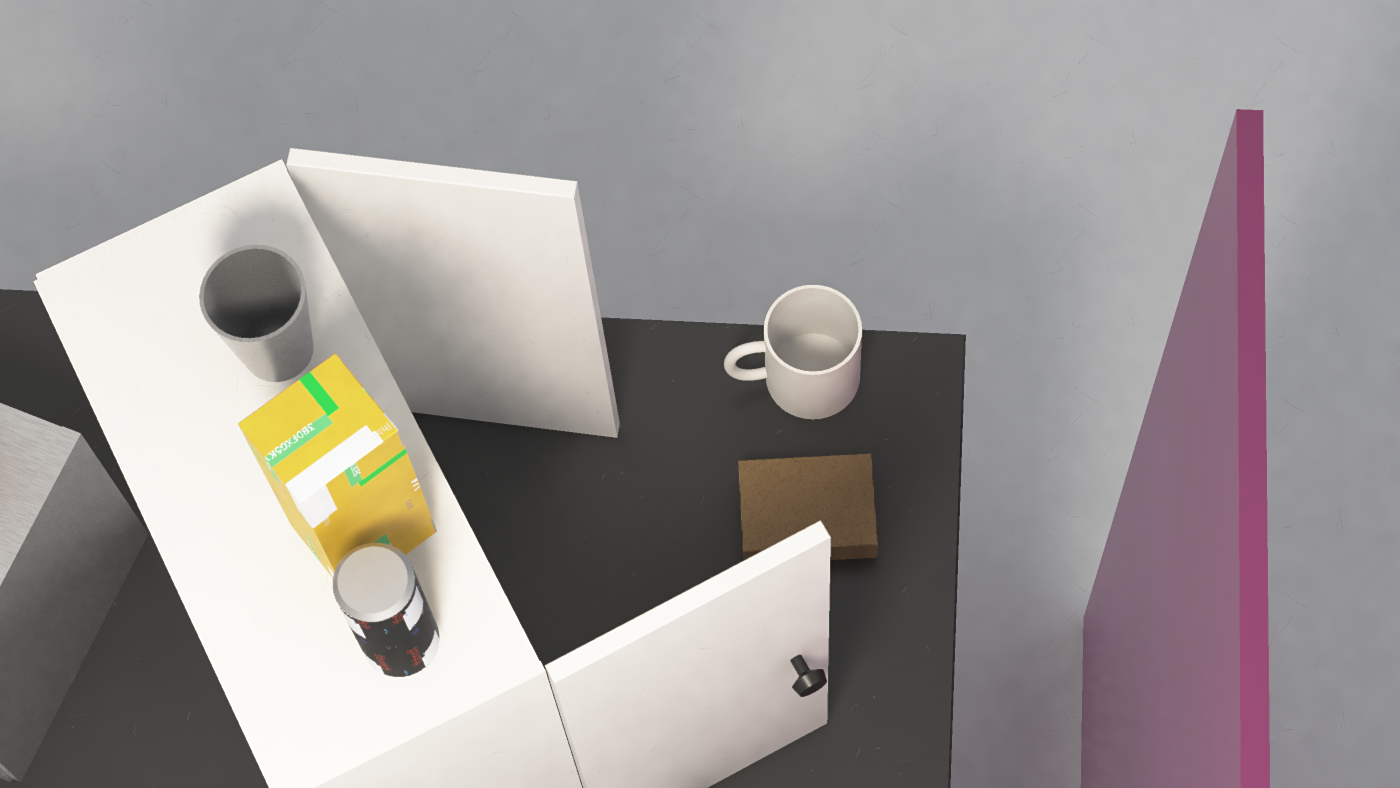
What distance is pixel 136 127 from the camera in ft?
11.63

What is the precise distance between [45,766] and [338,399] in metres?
0.77

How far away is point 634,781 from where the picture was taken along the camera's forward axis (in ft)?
7.18

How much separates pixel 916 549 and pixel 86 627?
0.72m

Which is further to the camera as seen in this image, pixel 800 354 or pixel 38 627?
pixel 800 354

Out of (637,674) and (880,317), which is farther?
(880,317)

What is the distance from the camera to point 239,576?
1902 millimetres

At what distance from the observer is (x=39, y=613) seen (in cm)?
225.9

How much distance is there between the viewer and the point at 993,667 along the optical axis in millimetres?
3232

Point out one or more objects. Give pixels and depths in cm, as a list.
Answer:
- mug [807,352]: 247.1 cm
- box [338,466]: 172.2 cm

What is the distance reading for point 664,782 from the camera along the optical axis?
2.24m

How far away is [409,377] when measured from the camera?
2386 mm

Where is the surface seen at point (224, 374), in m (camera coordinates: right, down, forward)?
(-0.338, -0.014, 1.960)

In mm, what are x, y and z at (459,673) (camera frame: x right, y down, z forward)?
(-163, 190, 1869)

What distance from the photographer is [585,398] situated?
2370mm

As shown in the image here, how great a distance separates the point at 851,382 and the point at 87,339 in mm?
722

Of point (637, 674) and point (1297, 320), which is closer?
point (637, 674)

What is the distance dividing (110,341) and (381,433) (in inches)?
13.22
